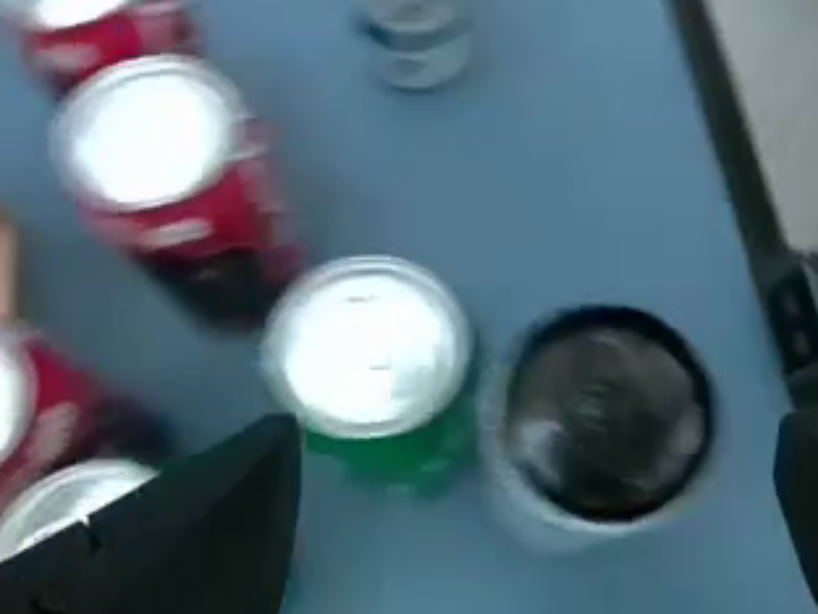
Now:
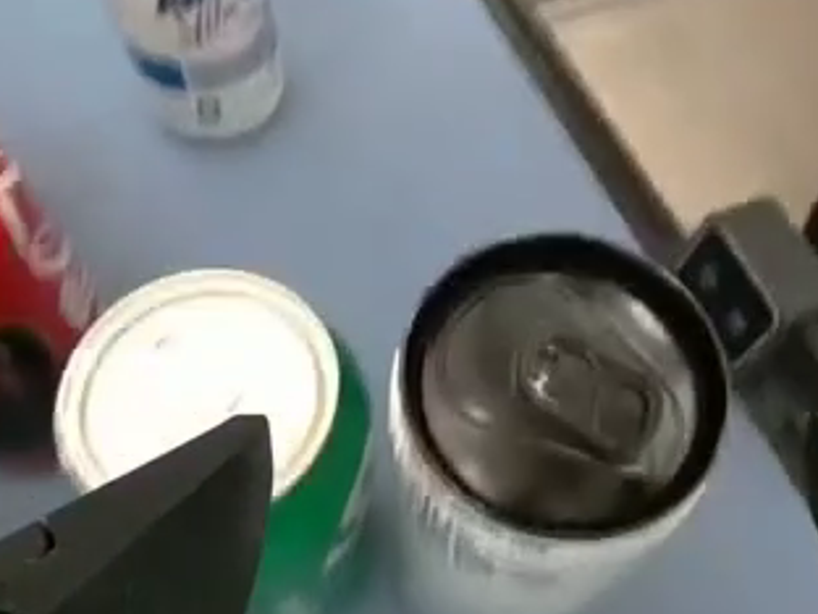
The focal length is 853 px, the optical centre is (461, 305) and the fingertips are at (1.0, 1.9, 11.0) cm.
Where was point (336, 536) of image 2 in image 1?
[437, 455]
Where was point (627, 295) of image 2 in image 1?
[668, 354]
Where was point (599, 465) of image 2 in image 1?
[613, 474]
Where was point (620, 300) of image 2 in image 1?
[661, 358]
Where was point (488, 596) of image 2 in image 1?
[530, 528]
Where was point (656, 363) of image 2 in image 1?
[674, 408]
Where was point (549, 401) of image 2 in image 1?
[591, 424]
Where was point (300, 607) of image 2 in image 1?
[402, 486]
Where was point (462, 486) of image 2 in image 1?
[521, 465]
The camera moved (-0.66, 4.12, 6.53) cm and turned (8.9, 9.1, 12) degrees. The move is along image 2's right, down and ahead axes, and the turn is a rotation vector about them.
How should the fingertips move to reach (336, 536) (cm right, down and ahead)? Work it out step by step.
Same point in image 1: (437, 455)
Lens distortion: small
Corrected for the turn = (437, 455) rotated by (-8.9, -9.1, -12) degrees = (345, 616)
Parallax in y = 616 - 536 = 80 px
Pixels from centre = 616 - 305 = 311 px
Depth = (focal length * move down - pixels from centre * move ahead) / parallax = (853 * 4.12 - 311 * 6.53) / 80 = (3514.36 - 2030.83) / 80 = 1483.53 / 80 = 18.5 cm
Right of the camera = (x - centre x) * depth / focal length = (336 - 461) * 18.5 / 853 = -2.7 cm
Down from the camera = (y - centre y) * depth / focal length = (536 - 305) * 18.5 / 853 = 5.0 cm
Offset = (right, down, depth) - fingertips = (-2.7, 5.0, 18.5) - (1.0, 1.9, 11.0) = (-3.7, 3.1, 7.5) cm
Between the fingers? no
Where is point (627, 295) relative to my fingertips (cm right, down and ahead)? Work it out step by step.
Same point in image 1: (668, 354)
Lens distortion: small
Corrected for the turn = (668, 354) rotated by (-8.9, -9.1, -12) degrees = (551, 455)
Parallax in y = 455 - 295 = 160 px
Pixels from centre = 455 - 305 = 150 px
Depth = (focal length * move down - pixels from centre * move ahead) / parallax = (853 * 4.12 - 150 * 6.53) / 160 = (3514.36 - 979.5) / 160 = 2534.86 / 160 = 15.8 cm
Right of the camera = (x - centre x) * depth / focal length = (627 - 461) * 15.8 / 853 = 3.1 cm
Down from the camera = (y - centre y) * depth / focal length = (295 - 305) * 15.8 / 853 = -0.2 cm
Offset = (right, down, depth) - fingertips = (3.1, -0.2, 15.8) - (1.0, 1.9, 11.0) = (2.1, -2.1, 4.8) cm
Between the fingers? no
